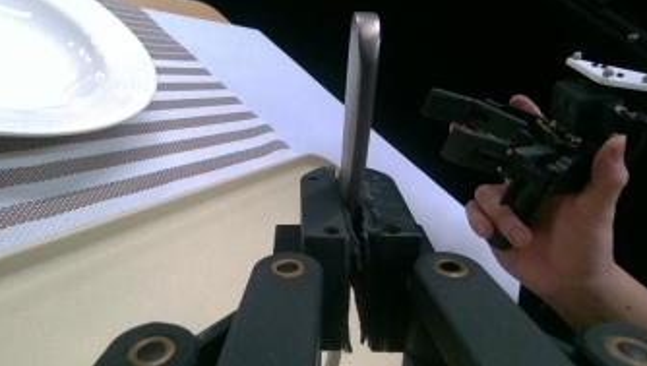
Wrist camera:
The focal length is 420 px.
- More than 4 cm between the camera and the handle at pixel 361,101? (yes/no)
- yes
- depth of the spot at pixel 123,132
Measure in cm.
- 27.1 cm
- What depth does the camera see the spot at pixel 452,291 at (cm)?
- 6.8 cm
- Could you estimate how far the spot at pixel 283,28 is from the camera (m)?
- 1.359 m
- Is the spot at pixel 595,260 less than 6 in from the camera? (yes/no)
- no
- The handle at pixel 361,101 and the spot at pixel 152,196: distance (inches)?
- 7.6 in
